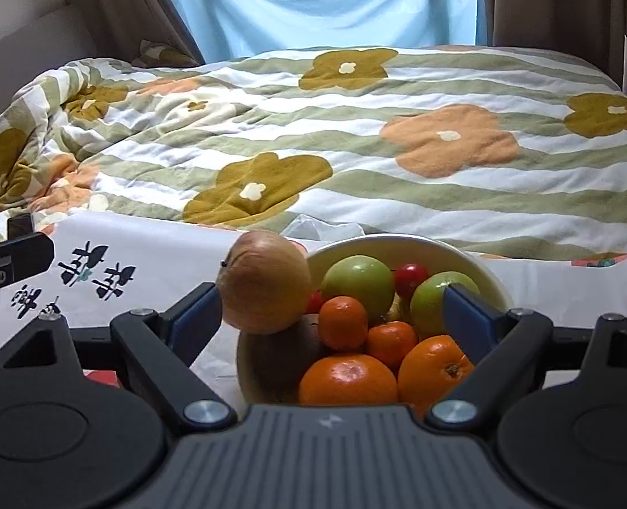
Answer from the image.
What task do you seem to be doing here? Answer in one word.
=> Grasping
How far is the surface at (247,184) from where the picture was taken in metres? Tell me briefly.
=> That's 0.846 m.
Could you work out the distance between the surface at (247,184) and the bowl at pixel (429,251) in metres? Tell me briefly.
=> 0.571 m or so.
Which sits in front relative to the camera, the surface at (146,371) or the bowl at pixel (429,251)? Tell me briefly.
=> The nearer one is the surface at (146,371).
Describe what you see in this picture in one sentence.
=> My black gripper is open over a light-coloured bowl of orange, green and red fruit, with a large round yellowish-pink fruit at its left edge and a striped, flower-patterned cloth behind it.
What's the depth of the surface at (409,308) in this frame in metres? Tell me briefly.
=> 0.307 m or so.
